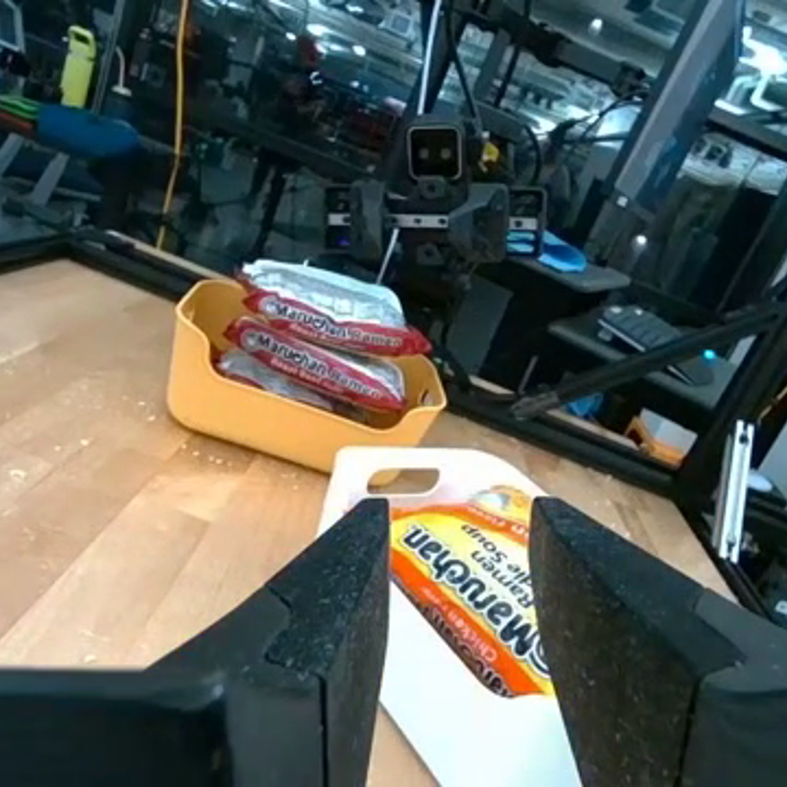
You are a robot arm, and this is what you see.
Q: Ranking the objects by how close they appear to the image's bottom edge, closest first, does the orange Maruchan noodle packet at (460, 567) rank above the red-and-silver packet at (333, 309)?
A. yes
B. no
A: A. yes
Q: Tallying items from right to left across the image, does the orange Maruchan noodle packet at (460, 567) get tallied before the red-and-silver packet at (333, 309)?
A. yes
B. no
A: A. yes
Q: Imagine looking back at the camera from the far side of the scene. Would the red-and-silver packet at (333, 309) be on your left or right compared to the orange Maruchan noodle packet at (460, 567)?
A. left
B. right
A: B. right
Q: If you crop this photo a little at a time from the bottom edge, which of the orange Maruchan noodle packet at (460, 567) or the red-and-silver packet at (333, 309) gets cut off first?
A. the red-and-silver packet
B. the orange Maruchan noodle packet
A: B. the orange Maruchan noodle packet
